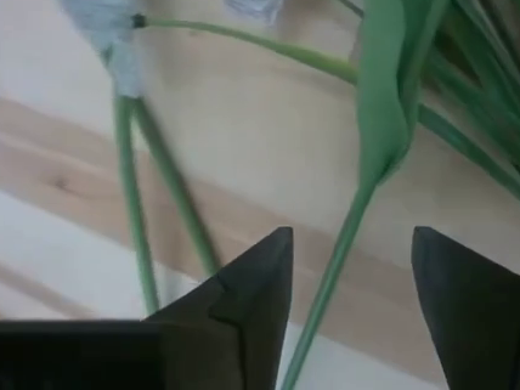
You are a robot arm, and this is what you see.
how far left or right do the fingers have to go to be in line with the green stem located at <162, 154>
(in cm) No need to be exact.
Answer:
Looks like 6 cm to the left.
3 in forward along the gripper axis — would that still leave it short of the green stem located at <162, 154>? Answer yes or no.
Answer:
no
